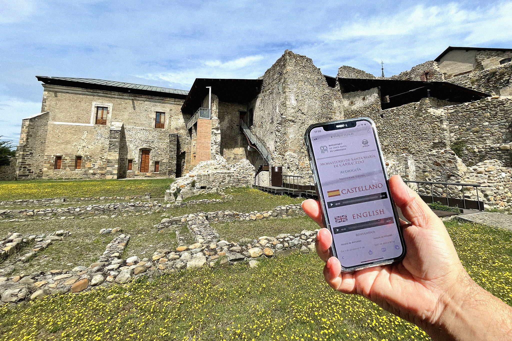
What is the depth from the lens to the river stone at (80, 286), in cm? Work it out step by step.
Opposite edges: (70, 290), (88, 281)
Physical size across the line of sight ~ 38.7 cm
Size in pixels = sqrt((88 - 70)**2 + (290 - 281)**2) = 20 px
Focal length ~ 190 px
Depth = focal length * physical size / size in pixels = 190 * 38.7 / 20 = 367.7 cm
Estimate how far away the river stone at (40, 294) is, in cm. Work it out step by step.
Opposite edges: (29, 298), (47, 291)
Physical size across the line of sight ~ 34.6 cm
Size in pixels = sqrt((47 - 29)**2 + (298 - 291)**2) = 19 px
Depth = focal length * physical size / size in pixels = 190 * 34.6 / 19 = 346.0 cm
